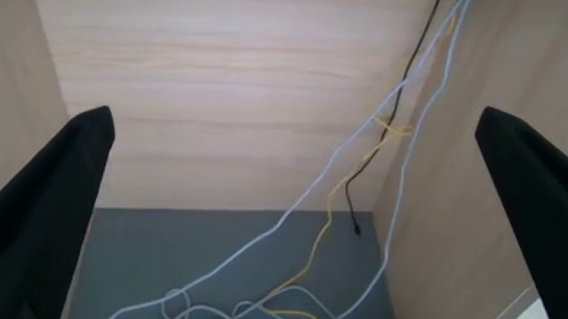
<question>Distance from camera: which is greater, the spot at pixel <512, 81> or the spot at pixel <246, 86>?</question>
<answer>the spot at pixel <246, 86></answer>
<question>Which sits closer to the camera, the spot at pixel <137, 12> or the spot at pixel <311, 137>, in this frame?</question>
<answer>the spot at pixel <137, 12></answer>
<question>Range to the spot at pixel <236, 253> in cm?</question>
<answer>112.4 cm</answer>
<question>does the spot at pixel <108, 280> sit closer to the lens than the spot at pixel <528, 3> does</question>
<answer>no</answer>
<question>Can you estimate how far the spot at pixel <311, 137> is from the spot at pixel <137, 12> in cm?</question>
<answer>43.5 cm</answer>
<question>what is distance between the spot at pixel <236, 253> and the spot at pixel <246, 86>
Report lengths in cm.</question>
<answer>41.1 cm</answer>
